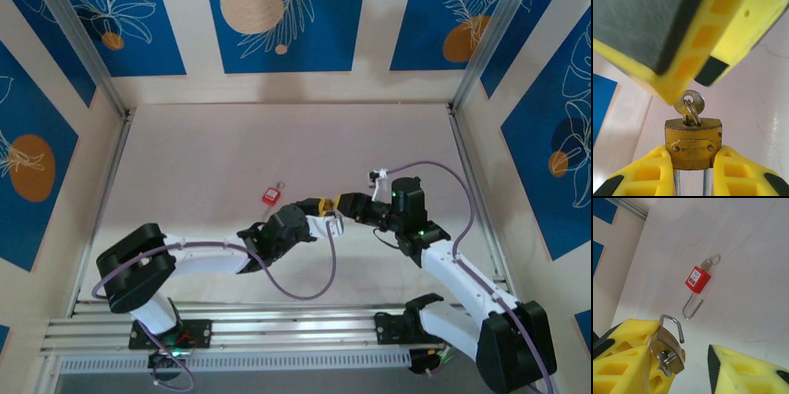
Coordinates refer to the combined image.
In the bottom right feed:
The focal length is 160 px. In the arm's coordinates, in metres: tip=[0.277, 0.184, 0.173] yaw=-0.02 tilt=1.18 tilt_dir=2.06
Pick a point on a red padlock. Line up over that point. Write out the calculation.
Red padlock: pixel (697, 280)
Where the gripper would land: (784, 365)
Error right in the image ≈ -0.109 m
Error up in the image ≈ 0.162 m
Image right, in the arm's axes = (cos(yaw), sin(yaw)) = (cos(-0.02), sin(-0.02)) = (1.000, -0.020)
Image up, in the arm's axes = (-sin(yaw), cos(yaw)) = (0.020, 1.000)
Move = error right × image right + error up × image up = -0.109 × (1.000, -0.020) + 0.162 × (0.020, 1.000) = (-0.106, 0.164) m
New position = tip + move = (0.277, 0.184) + (-0.106, 0.164) = (0.171, 0.348) m
Length of the move = √((-0.106)² + 0.164²) = 0.195 m
Lined up already (within 0.02 m)? 0.195 ≥ 0.02, so no
